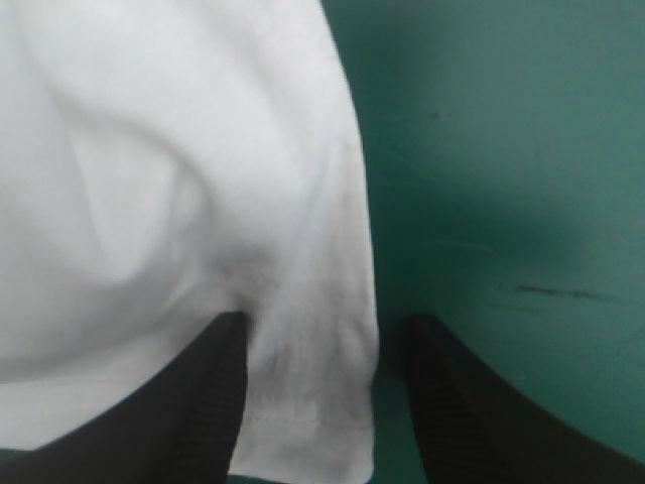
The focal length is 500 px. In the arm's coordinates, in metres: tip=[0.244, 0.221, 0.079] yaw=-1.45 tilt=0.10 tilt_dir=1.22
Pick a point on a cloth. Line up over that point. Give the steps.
Cloth: pixel (313, 404)
Going straight down, the gripper lands at: (326, 349)
Offset right in the image ≈ -0.003 m
Offset up in the image ≈ -0.013 m
Image right, in the arm's axes = (cos(yaw), sin(yaw)) = (cos(-1.45), sin(-1.45)) = (0.121, -0.993)
Image up, in the arm's axes = (-sin(yaw), cos(yaw)) = (0.993, 0.121)
Move = offset right × image right + offset up × image up = -0.003 × (0.121, -0.993) + (-0.013) × (0.993, 0.121) = (-0.013, 0.001) m
New position = tip + move = (0.244, 0.221) + (-0.013, 0.001) = (0.231, 0.222) m
Distance to move = √((-0.013)² + 0.001²) = 0.013 m
Lined up before the move (within 0.02 m)? 0.013 < 0.02, so yes
